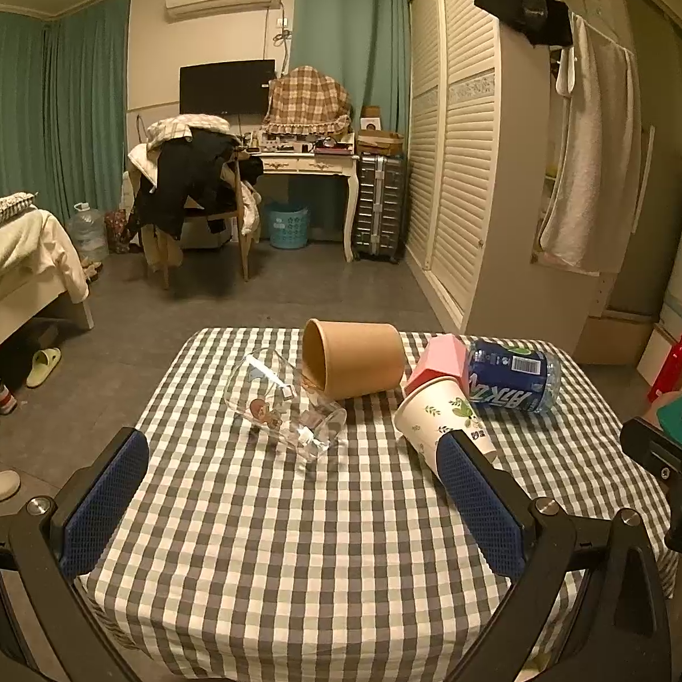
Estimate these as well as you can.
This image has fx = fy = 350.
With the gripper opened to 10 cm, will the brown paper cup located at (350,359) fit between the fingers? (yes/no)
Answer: Yes
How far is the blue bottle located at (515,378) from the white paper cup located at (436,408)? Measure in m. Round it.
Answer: 0.12 m
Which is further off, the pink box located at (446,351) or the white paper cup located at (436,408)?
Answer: The pink box
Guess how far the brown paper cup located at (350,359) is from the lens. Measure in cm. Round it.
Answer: 32 cm
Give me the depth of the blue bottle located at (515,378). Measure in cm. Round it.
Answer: 31 cm
